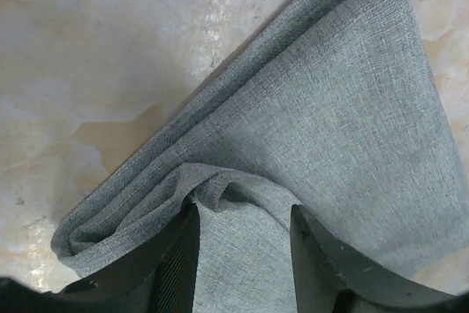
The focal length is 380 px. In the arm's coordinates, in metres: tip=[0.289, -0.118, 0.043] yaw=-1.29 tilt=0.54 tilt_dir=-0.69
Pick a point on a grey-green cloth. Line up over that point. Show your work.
Grey-green cloth: at (313, 129)
Where the gripper would land: (226, 189)
Offset right in the image ≈ 0.044 m
Offset up in the image ≈ 0.016 m
Image right, in the arm's axes = (cos(yaw), sin(yaw)) = (cos(-1.29), sin(-1.29)) = (0.277, -0.961)
Image up, in the arm's axes = (-sin(yaw), cos(yaw)) = (0.961, 0.277)
Move = offset right · image right + offset up · image up = 0.044 · (0.277, -0.961) + 0.016 · (0.961, 0.277) = (0.028, -0.038) m
New position = tip + move = (0.289, -0.118) + (0.028, -0.038) = (0.317, -0.156) m
Distance to move = √(0.028² + (-0.038)²) = 0.047 m
Already lined up (within 0.02 m)? 0.047 ≥ 0.02, so no
